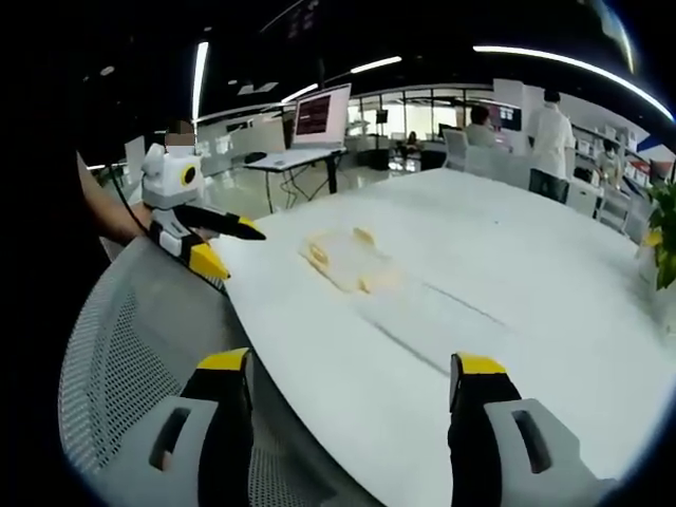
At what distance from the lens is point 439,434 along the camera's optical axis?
140mm

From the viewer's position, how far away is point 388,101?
4.56 m

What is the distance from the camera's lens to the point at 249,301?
31.6 centimetres

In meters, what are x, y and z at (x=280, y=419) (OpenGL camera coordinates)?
(-0.065, -0.161, -0.172)

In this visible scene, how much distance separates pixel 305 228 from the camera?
523 mm

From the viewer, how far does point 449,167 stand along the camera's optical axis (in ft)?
7.45

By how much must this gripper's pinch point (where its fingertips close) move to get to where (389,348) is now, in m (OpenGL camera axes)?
(0.037, -0.046, -0.106)

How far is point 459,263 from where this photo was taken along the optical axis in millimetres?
353

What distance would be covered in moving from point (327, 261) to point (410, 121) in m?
5.58

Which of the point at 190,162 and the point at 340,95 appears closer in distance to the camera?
the point at 190,162

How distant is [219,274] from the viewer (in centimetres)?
20.1

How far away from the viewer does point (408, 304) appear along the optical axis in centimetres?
28.8

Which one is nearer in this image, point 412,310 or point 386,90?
point 412,310

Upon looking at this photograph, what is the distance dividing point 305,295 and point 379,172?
4.28 metres

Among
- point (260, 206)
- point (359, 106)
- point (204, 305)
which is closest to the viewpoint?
point (204, 305)

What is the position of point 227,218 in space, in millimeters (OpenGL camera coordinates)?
(-164, 54, -277)

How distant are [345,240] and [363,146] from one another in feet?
15.39

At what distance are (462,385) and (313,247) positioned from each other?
325mm

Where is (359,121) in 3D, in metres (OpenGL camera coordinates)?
(0.329, 3.306, -4.754)

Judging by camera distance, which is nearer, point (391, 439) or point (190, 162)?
point (391, 439)

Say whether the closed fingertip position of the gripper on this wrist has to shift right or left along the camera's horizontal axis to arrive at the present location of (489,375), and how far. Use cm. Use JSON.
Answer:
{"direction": "right", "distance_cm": 4.7}

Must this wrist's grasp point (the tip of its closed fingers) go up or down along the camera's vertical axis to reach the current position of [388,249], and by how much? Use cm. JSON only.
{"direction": "up", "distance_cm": 6.9}

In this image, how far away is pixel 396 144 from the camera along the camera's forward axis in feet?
14.77

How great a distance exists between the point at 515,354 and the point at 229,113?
6082 mm

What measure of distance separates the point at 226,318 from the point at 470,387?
1.054 ft

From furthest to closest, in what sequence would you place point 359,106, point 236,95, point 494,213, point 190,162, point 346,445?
point 359,106, point 236,95, point 494,213, point 190,162, point 346,445

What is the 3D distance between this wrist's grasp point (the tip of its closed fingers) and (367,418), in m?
0.10
